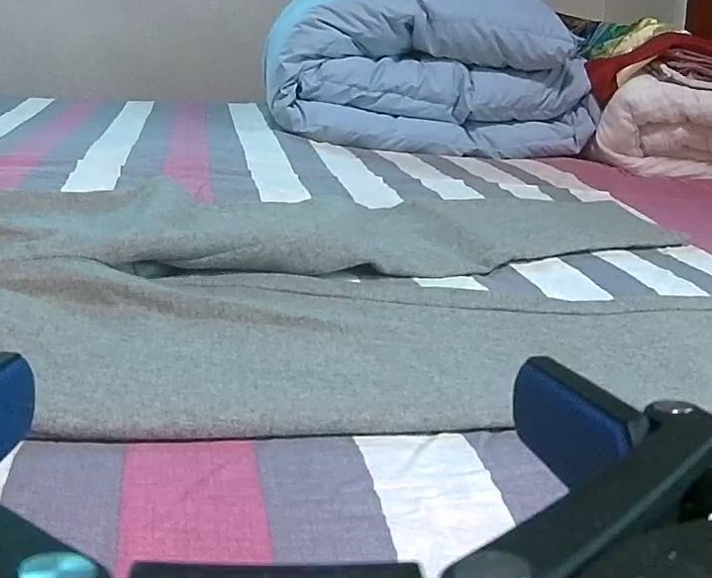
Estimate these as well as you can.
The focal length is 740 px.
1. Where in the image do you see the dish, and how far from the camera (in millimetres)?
no dish visible
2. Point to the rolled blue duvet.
(425, 75)
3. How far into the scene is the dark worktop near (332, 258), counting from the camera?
not found
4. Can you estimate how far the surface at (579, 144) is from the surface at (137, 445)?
1029 millimetres
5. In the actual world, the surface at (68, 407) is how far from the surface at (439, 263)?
364 millimetres
